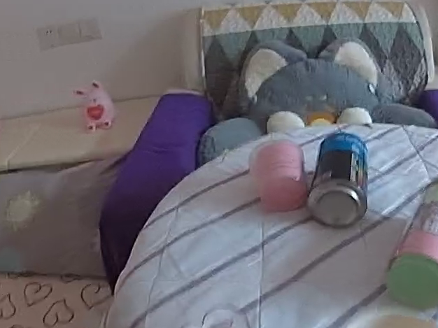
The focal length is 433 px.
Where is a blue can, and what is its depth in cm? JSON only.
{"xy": [338, 177], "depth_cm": 44.1}
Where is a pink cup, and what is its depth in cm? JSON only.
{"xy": [278, 175], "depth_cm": 47.6}
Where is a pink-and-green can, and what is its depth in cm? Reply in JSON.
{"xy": [429, 247], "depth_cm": 33.6}
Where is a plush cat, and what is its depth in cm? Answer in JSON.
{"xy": [308, 86], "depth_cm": 106.3}
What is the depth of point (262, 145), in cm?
51.4
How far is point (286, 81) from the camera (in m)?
1.08
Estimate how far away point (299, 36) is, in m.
1.14
